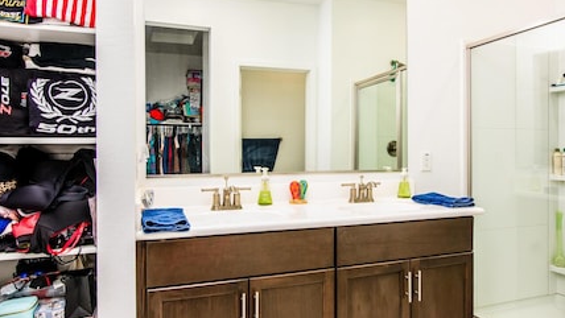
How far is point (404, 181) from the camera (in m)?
2.484
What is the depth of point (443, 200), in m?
2.186
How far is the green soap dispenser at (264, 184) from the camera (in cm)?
218.4
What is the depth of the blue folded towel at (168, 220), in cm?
158.7
